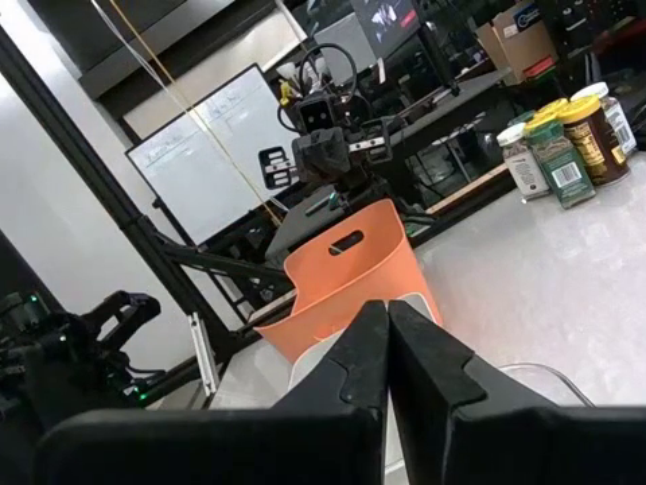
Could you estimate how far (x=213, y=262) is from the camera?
78.8 cm

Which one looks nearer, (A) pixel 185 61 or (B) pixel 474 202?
(B) pixel 474 202

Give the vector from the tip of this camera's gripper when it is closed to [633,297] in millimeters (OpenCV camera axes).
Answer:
(243, 27, 242)

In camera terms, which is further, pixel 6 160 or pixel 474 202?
pixel 6 160

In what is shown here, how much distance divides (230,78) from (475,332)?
10.670ft

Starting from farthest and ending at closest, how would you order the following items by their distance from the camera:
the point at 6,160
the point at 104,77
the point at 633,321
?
the point at 104,77 → the point at 6,160 → the point at 633,321

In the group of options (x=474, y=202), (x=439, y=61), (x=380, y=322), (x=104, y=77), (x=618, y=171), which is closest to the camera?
(x=380, y=322)

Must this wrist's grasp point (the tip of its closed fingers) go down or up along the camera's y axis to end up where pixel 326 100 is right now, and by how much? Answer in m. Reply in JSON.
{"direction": "up", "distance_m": 0.210}

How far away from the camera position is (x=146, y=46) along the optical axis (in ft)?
10.61

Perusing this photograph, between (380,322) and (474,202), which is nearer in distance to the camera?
(380,322)

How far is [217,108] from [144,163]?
29.51 inches

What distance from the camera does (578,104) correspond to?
0.54m

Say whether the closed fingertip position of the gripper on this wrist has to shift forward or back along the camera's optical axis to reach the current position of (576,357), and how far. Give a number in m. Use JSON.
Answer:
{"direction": "forward", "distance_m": 0.221}

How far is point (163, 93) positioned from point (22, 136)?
1.41 metres

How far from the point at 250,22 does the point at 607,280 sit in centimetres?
337.0

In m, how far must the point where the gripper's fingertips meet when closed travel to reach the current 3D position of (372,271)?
0.30

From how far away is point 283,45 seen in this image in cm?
323.9

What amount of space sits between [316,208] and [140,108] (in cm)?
270.7

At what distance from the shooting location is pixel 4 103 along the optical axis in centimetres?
216.4

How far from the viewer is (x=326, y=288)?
68.2cm

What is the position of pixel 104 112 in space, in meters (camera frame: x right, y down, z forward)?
(-1.696, -1.009, 3.476)

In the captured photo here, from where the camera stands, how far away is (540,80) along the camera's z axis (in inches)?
84.67

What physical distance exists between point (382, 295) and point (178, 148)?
11.065 ft

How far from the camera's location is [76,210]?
2.33 m

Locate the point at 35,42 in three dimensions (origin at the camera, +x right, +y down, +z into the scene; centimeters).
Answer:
(-204.7, -142.6, 320.7)

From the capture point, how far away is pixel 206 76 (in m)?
3.36

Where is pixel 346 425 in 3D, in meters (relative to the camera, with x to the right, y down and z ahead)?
(0.002, 0.015, 0.035)
